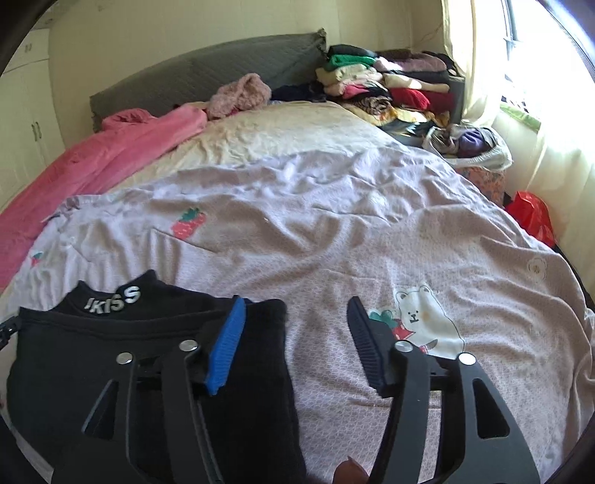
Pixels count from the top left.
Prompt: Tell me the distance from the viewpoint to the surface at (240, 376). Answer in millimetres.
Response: The camera is 133mm from the surface at (240, 376).

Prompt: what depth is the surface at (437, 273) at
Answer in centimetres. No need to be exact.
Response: Looks like 20cm.

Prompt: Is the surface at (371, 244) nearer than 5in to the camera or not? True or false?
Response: False.

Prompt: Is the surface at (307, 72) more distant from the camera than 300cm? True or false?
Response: False.

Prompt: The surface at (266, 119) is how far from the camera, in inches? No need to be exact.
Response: Depth: 36in.

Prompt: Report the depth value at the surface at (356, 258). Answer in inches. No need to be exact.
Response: I'd estimate 9in.

